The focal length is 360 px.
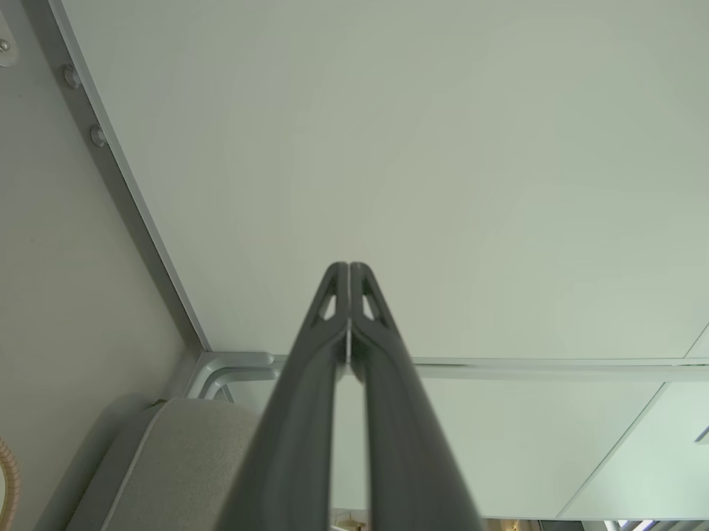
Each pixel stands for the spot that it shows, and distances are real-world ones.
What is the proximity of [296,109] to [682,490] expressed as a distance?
154.2 cm

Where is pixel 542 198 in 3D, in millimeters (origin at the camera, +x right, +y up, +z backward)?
(300, 108, -581)

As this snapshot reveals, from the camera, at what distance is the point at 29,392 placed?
1.585ft

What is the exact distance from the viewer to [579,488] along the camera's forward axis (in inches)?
44.52

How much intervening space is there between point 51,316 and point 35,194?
0.186 metres

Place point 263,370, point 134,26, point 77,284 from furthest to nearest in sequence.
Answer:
point 263,370 → point 77,284 → point 134,26

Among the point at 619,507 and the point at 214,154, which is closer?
the point at 214,154

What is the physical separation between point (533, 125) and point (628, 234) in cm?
27.0

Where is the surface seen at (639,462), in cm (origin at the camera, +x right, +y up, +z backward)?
(79.7, -55.0, -101.5)

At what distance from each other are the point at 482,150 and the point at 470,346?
0.448m

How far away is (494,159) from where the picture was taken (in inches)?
21.62

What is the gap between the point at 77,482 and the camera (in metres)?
0.560

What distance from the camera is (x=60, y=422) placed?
1.752 feet

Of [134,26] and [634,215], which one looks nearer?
[134,26]

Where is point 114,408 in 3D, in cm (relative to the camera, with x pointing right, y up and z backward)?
(-45.1, -27.2, -65.3)

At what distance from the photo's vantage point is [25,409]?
477mm

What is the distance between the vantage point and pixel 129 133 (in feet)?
1.800

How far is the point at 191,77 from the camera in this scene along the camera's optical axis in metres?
0.497

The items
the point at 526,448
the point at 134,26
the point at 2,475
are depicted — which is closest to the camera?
the point at 2,475

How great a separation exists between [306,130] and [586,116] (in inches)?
15.65

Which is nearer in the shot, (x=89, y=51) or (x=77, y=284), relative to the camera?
(x=89, y=51)

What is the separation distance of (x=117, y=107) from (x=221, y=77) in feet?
0.599

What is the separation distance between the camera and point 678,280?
66.2 centimetres
